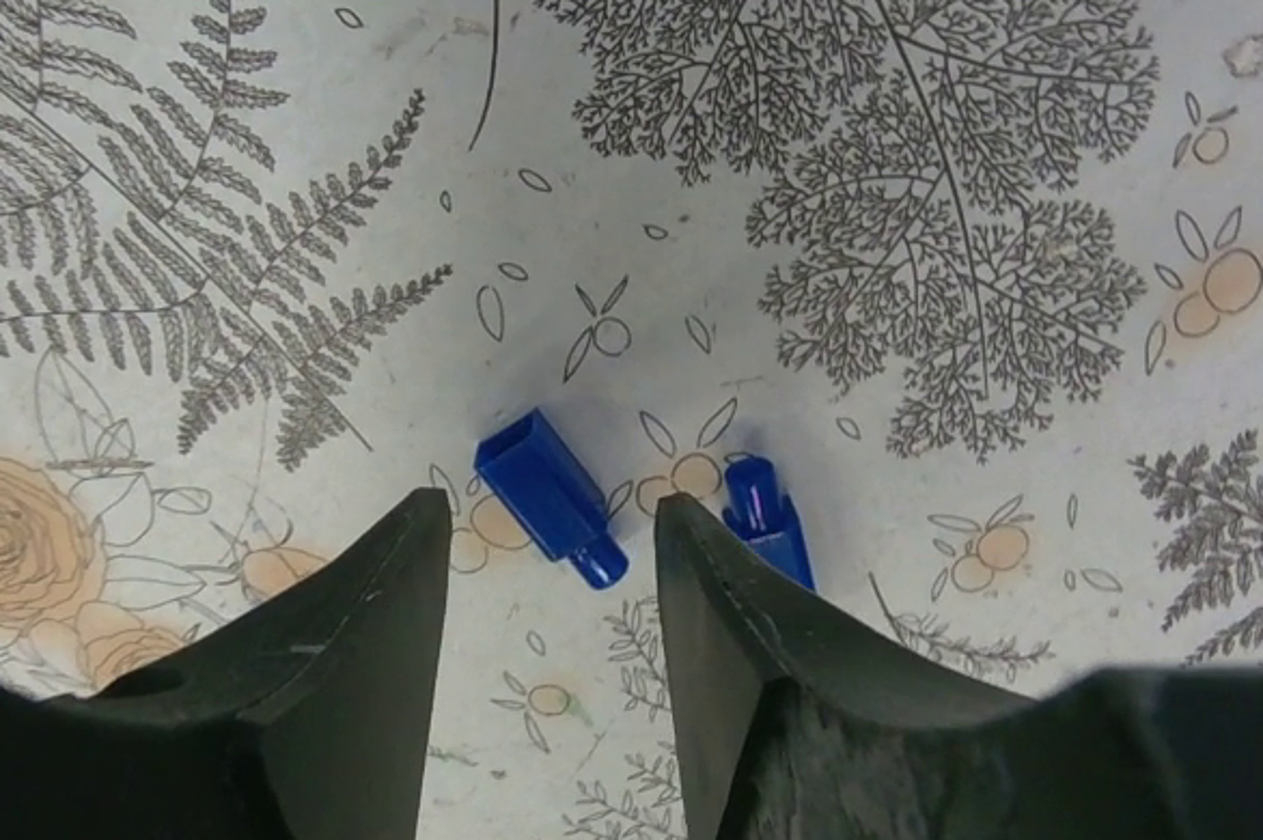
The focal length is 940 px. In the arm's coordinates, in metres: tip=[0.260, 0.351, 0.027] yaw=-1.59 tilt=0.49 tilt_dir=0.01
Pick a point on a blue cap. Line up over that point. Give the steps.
Blue cap: at (524, 466)
Where the gripper would land: (553, 467)
Error right in the image ≈ -0.005 m
Error up in the image ≈ 0.001 m
Image right, in the arm's axes = (cos(yaw), sin(yaw)) = (cos(-1.59), sin(-1.59)) = (-0.019, -1.000)
Image up, in the arm's axes = (-sin(yaw), cos(yaw)) = (1.000, -0.019)
Move = error right × image right + error up × image up = -0.005 × (-0.019, -1.000) + 0.001 × (1.000, -0.019) = (0.001, 0.005) m
Goal = tip + move = (0.260, 0.351) + (0.001, 0.005) = (0.261, 0.356) m
Length of the move = √(0.001² + 0.005²) = 0.005 m
Already lined up (within 0.02 m)? 0.005 < 0.02, so yes
